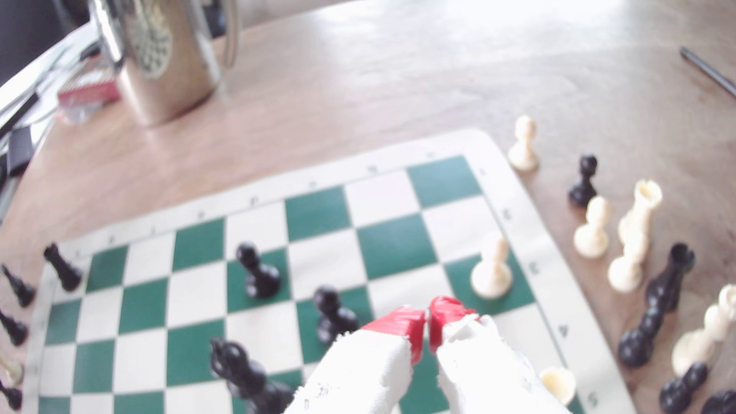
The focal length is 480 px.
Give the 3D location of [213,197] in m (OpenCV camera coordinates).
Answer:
(-0.116, -0.013, 0.298)

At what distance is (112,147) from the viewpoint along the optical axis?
1.240 ft

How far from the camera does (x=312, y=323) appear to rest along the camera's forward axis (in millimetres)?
223

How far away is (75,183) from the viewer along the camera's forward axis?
1.151 ft

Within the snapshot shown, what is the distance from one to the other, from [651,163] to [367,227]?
193mm

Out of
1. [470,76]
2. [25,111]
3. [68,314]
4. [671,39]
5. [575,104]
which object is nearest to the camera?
[68,314]

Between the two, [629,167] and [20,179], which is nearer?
[629,167]

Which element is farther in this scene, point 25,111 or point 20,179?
point 25,111

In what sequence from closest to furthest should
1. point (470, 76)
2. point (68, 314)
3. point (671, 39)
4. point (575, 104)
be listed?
point (68, 314), point (575, 104), point (470, 76), point (671, 39)

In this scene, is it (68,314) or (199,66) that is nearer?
(68,314)

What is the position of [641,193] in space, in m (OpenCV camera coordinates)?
(0.131, -0.012, 0.210)

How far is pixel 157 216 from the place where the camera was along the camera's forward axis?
0.969 feet

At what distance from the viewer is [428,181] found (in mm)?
280

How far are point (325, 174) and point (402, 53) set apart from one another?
0.553ft

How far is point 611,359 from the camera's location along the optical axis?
0.603 feet

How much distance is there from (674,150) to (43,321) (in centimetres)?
46.9

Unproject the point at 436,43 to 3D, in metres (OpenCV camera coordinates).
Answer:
(0.046, -0.162, 0.413)

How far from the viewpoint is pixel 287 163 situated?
31.4 centimetres

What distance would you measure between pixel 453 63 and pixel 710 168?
0.766 ft

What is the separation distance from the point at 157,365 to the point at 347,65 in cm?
29.8

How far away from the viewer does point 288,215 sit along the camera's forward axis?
276 millimetres

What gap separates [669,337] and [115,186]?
15.85 inches

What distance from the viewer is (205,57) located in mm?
384
